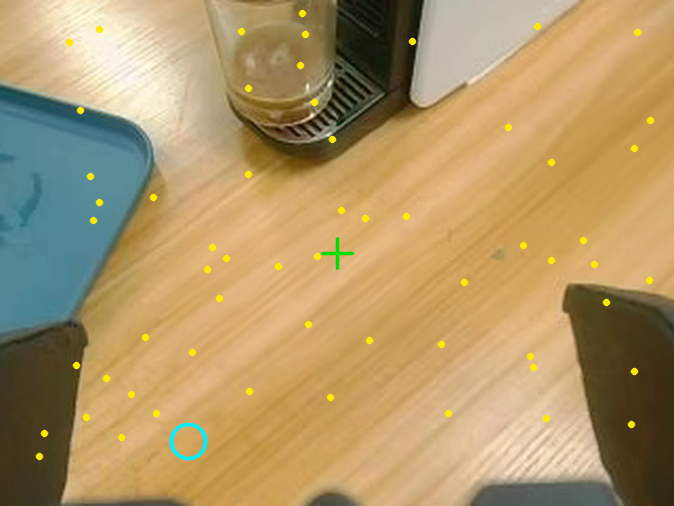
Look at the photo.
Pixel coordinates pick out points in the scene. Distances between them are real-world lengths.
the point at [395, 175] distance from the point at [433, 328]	107 mm.
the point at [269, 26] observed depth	333 mm.
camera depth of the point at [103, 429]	314 mm.
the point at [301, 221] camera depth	387 mm.
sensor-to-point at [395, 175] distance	406 mm.
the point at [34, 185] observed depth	394 mm.
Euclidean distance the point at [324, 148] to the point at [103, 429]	210 mm.
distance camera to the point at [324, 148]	397 mm.
